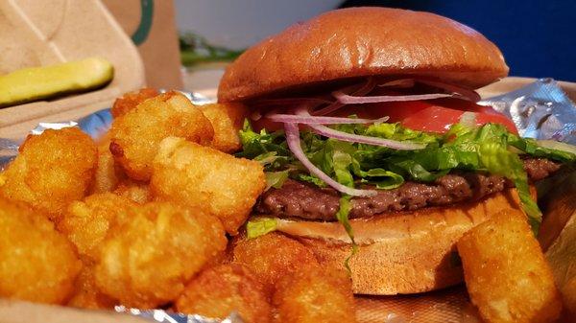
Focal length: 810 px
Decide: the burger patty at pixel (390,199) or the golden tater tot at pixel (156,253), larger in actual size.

Looks like the burger patty.

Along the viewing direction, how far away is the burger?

It's roughly 0.277 metres from the lens.

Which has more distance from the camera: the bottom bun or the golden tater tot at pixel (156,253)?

Probably the bottom bun.

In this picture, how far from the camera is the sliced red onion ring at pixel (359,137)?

0.280 metres.

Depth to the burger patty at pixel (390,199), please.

I'd say 0.270 metres.

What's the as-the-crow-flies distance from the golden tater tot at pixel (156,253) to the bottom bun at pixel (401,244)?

Straight line: 0.087 metres.

